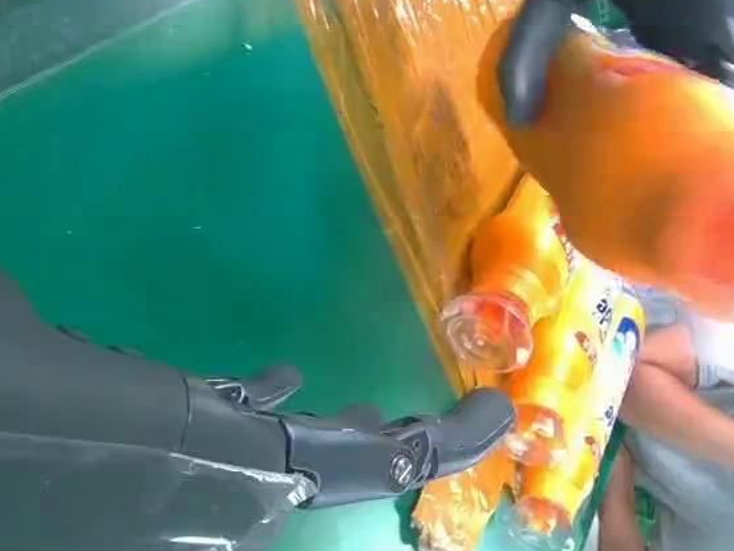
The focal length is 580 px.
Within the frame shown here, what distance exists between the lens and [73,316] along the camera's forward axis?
215mm

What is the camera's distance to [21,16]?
192 millimetres

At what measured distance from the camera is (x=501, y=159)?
49.7cm

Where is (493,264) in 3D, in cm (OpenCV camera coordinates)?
(9.0, -0.8, 41.1)

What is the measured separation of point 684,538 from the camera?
0.81m

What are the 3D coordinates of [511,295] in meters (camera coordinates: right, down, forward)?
(0.095, 0.013, 0.377)

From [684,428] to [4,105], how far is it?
2.617 ft

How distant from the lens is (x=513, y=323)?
0.37 m

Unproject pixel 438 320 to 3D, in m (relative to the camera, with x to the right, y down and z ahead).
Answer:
(0.053, 0.033, 0.429)

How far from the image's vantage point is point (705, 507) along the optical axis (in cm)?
77.8

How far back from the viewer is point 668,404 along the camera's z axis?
742 millimetres

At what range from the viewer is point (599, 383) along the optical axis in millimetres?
546

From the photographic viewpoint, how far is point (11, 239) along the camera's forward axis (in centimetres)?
19.6
